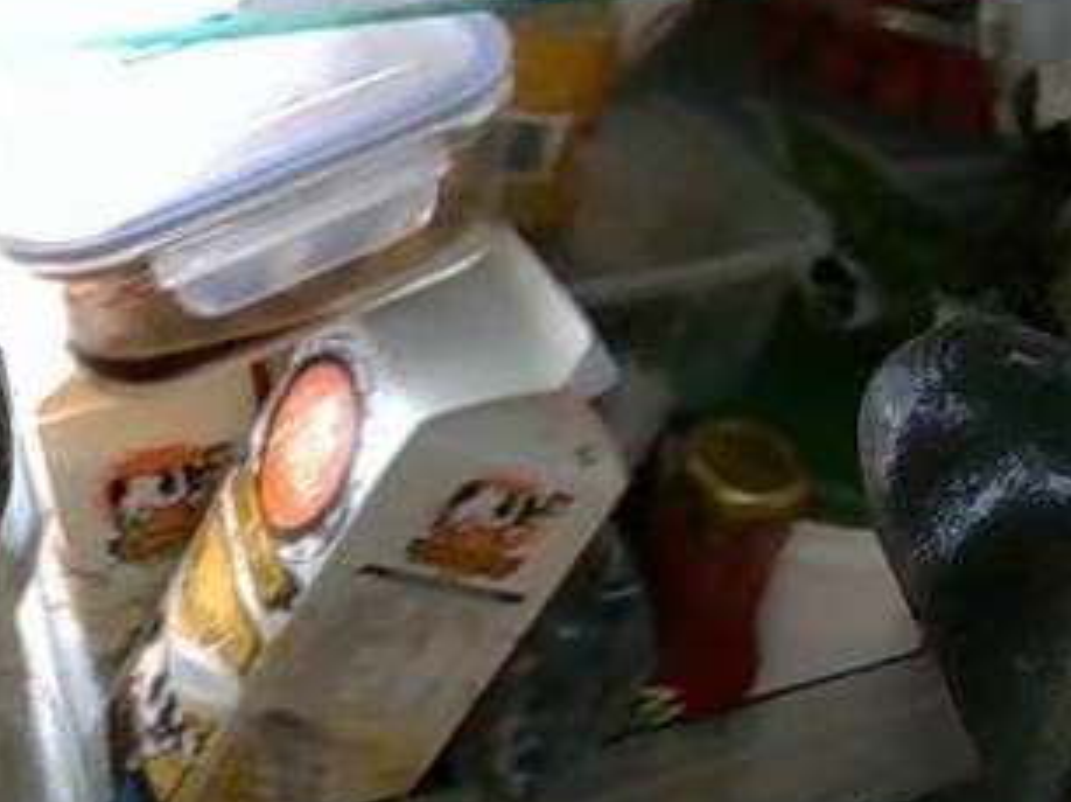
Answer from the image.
Set the gripper width for the small red-capped bottle: how wide is it? In cm, please. Return JSON.
Answer:
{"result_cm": 4.3}
What depth does the camera see the juice carton at? In cm, please. Return JSON.
Answer:
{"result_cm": 35.2}
At what distance from the camera does the small red-capped bottle appear? In cm, please. Return JSON.
Answer:
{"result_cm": 41.7}
What's the biggest dimension of the small red-capped bottle? In cm, please. Return JSON.
Answer:
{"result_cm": 8.8}
